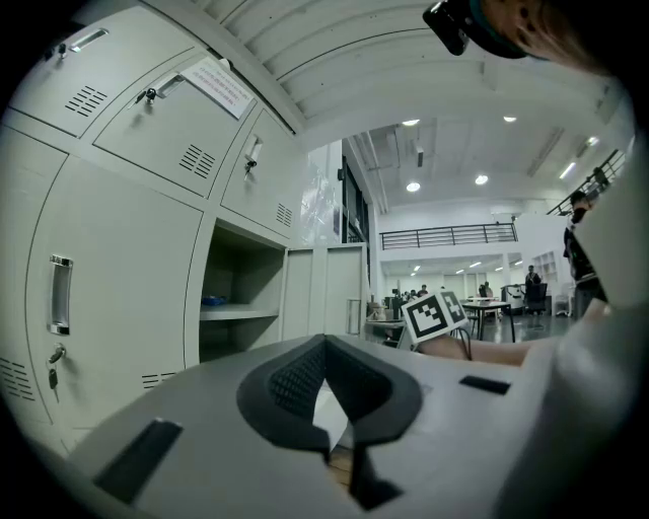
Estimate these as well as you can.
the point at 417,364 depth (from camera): 6.1 cm
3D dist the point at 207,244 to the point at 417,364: 36.2 cm
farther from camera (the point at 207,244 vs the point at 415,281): the point at 415,281
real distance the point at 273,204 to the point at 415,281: 683.2 cm
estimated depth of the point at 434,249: 525.3 cm
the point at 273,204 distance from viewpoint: 44.5 cm
